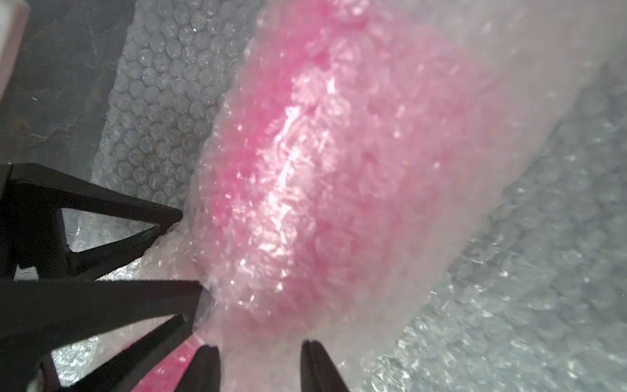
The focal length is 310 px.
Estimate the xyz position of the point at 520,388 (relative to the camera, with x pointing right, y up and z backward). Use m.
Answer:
(0.087, -0.077, -0.156)

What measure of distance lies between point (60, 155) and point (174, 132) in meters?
0.097

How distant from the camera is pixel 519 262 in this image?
153 millimetres

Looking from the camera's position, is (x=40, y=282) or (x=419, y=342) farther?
(x=419, y=342)

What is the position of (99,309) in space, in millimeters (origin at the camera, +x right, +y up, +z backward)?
(-68, -34, -88)

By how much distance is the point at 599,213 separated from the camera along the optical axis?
0.485 ft

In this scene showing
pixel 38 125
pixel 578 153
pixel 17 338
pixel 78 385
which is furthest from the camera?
pixel 38 125

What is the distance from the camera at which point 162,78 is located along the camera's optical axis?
0.575 ft

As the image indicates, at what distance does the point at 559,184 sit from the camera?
0.149 meters

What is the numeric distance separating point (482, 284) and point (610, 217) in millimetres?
53

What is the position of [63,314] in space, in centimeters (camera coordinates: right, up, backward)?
(-7.4, -3.3, -8.1)

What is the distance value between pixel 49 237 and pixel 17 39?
0.308 feet

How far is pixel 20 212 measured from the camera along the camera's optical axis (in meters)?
0.120

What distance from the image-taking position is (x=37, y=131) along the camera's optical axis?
0.194m

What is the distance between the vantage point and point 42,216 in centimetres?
12.5

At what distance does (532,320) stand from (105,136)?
9.75 inches

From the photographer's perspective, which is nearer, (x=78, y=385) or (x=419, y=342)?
(x=78, y=385)

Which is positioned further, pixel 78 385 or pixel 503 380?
pixel 503 380

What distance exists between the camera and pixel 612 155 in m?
0.145

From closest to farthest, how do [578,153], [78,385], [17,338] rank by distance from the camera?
1. [17,338]
2. [78,385]
3. [578,153]

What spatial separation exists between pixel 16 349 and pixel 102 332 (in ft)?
0.073

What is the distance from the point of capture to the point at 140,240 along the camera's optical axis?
158mm
